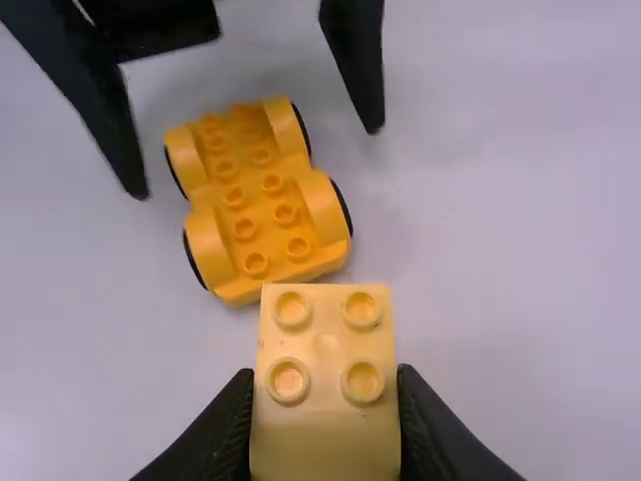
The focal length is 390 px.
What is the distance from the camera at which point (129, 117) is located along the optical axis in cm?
15.2

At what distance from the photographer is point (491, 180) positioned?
0.175 meters

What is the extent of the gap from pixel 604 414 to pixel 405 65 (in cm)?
18.7

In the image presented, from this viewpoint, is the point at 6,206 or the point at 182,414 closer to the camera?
the point at 182,414

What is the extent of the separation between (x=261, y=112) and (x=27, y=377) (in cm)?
14.3

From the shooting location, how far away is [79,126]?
223 mm

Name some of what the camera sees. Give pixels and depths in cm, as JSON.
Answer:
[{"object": "block", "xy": [326, 400], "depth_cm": 8.6}]

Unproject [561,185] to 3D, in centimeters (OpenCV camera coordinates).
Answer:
(10.5, -2.6, 17.0)

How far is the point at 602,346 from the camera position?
136 millimetres

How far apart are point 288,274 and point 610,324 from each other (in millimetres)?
117

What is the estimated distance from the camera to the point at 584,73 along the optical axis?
203 mm

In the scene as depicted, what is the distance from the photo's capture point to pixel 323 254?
0.141m

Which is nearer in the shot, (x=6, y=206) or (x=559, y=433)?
(x=559, y=433)

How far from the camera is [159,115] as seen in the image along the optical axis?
0.723ft

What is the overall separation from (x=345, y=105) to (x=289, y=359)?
0.158 meters

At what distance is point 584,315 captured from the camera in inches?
5.59

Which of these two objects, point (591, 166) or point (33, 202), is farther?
point (33, 202)

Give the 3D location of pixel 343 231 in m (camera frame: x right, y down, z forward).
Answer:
(0.008, -0.005, 0.142)
